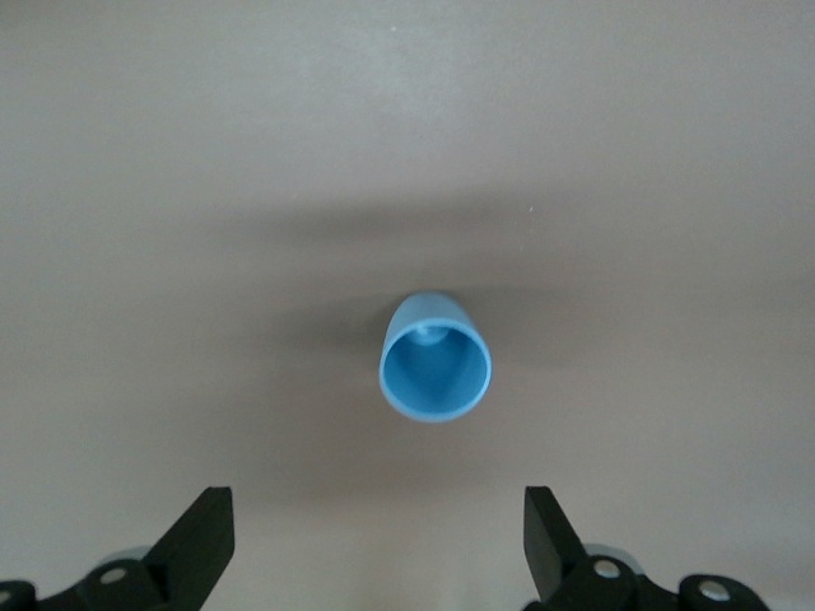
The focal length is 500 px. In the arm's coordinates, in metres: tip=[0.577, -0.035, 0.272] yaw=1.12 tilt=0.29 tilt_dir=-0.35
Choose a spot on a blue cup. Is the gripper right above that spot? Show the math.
Blue cup: at (437, 363)
Spot straight below the gripper: (387, 263)
Offset right in the picture ≈ 0.040 m
Offset up in the picture ≈ -0.085 m
Picture right, in the arm's axes = (cos(yaw), sin(yaw)) = (cos(1.12), sin(1.12)) = (0.436, 0.900)
Picture up, in the arm's axes = (-sin(yaw), cos(yaw)) = (-0.900, 0.436)
Move = offset right * picture right + offset up * picture up = 0.040 * (0.436, 0.900) + (-0.085) * (-0.900, 0.436) = (0.094, -0.001) m
Target = tip + move = (0.577, -0.035) + (0.094, -0.001) = (0.671, -0.036) m
Length of the move = sqrt(0.094^2 + (-0.001)^2) = 0.094 m
Lined up (within 0.02 m)? 0.094 >= 0.02, so no
